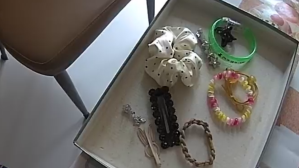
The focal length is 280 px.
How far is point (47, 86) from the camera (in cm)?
102.9
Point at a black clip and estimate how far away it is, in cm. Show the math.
Pixel: (164, 117)
Endpoints: (157, 87), (172, 147)
Apparent size = sqrt((172 - 157)^2 + (147 - 87)^2) = 62 px
Physical size: about 8.1 cm
Distance from the camera = focal length * physical size / apparent size = 280 * 8.1 / 62 = 36.6 cm
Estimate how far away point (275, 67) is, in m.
0.388
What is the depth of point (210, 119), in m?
0.362
